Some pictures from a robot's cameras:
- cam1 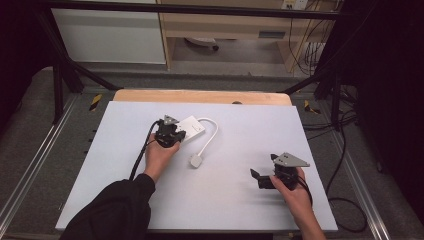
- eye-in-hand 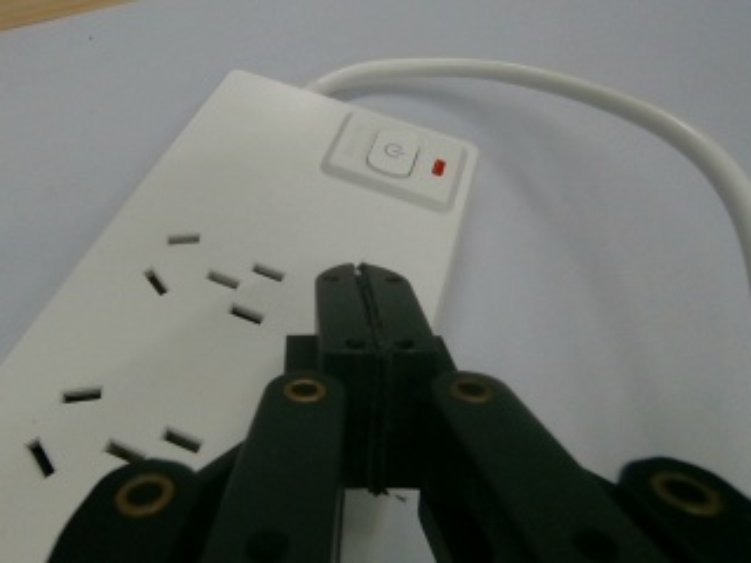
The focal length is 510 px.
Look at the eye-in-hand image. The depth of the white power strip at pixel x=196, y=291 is 120 millimeters.
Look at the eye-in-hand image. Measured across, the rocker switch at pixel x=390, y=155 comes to 12 millimeters.
